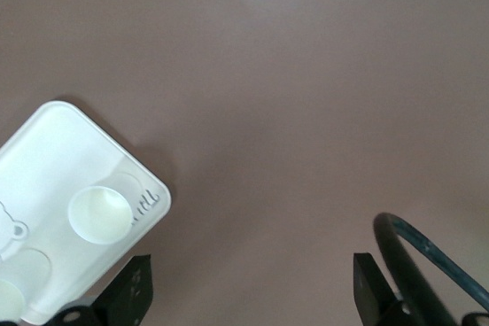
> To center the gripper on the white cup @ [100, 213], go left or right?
Left.
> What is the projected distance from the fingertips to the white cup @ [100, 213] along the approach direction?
0.263 m.
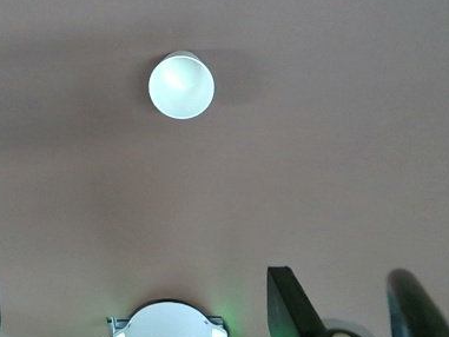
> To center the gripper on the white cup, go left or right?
Right.
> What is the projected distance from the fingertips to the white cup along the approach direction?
0.418 m.
